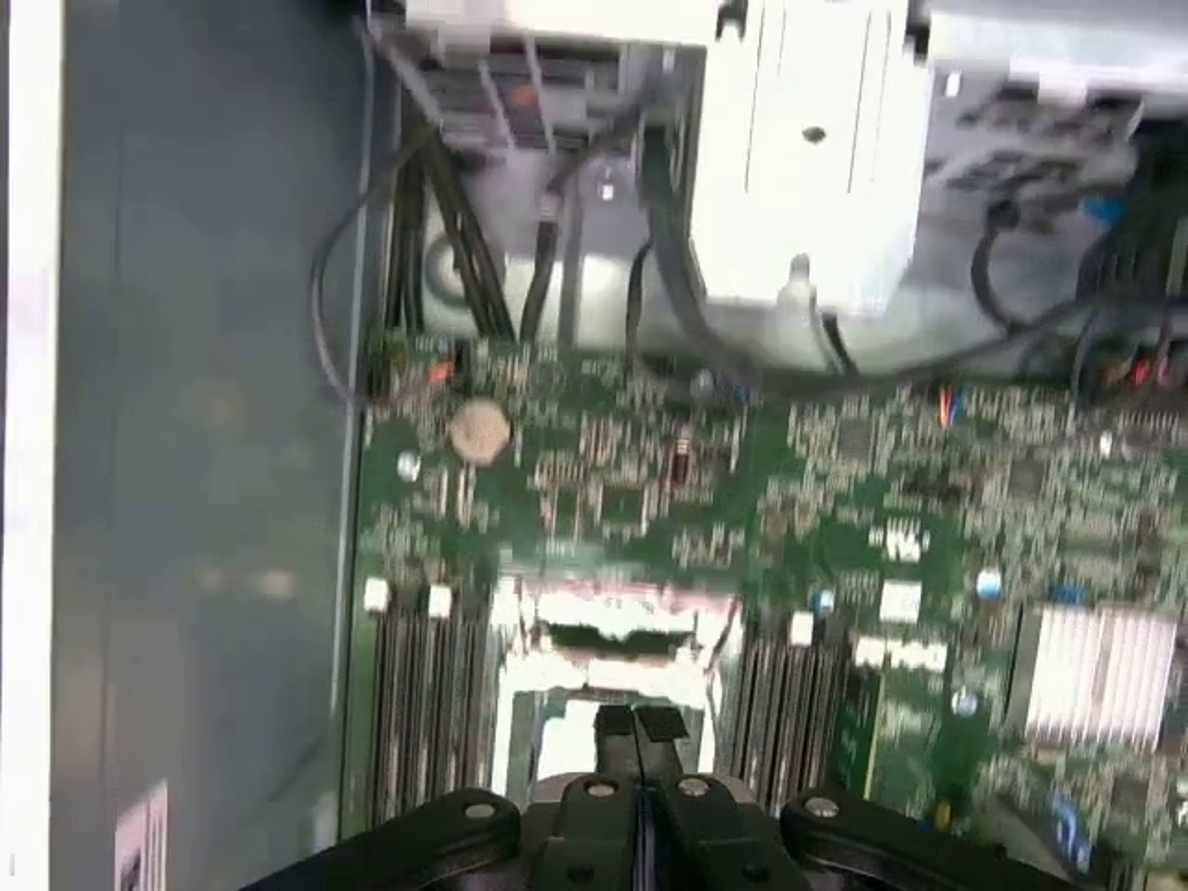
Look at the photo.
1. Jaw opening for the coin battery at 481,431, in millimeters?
I'd say 22 mm.
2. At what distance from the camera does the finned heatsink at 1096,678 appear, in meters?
It's 0.244 m away.
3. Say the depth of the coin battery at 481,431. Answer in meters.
That's 0.242 m.
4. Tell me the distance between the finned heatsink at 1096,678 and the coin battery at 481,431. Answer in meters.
My estimate is 0.221 m.
